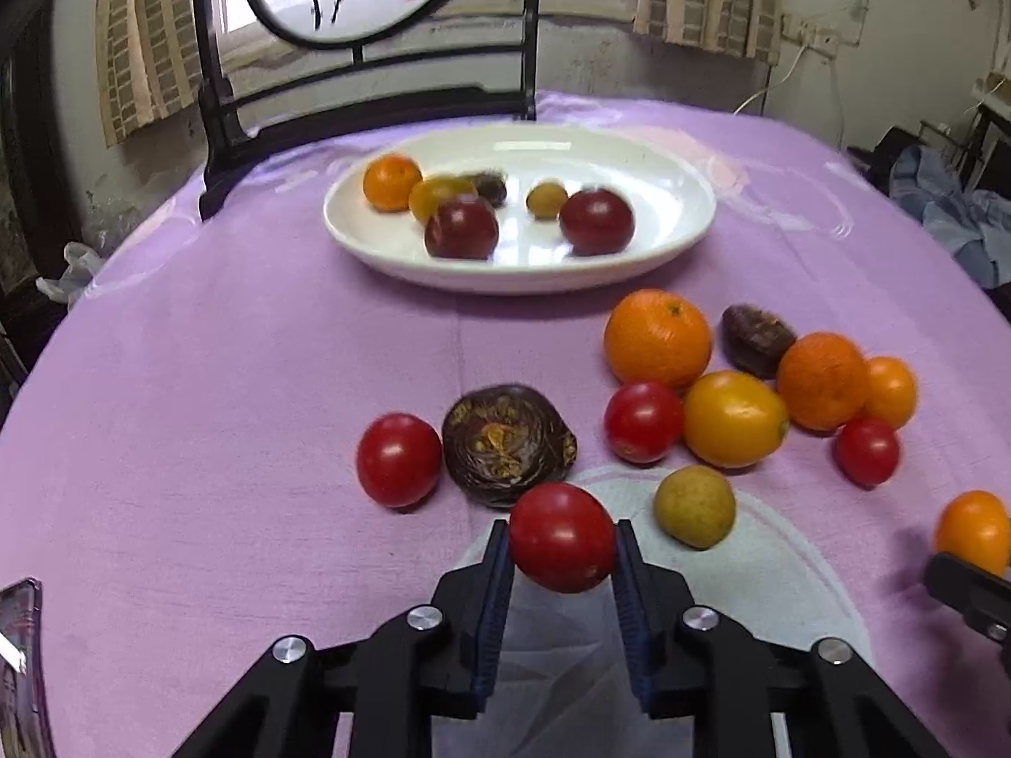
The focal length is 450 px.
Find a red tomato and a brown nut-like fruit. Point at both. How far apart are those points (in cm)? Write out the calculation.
Red tomato: pixel (560, 531), depth ≈ 10.4 cm
Brown nut-like fruit: pixel (504, 440), depth ≈ 14.5 cm
Gap in the image plane ≈ 2.7 cm
Depth gap = 14.5 − 10.4 = 4.1 cm
Distance = √(gap in the image plane² + depth gap²) = √(2.7² + 4.1²) = 4.9 cm
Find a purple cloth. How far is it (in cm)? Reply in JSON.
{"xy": [181, 498], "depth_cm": 14.2}
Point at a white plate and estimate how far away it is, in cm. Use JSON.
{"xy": [669, 193], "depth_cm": 28.9}
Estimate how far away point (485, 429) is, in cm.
14.7
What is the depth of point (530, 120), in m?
0.348
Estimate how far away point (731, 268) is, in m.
0.258
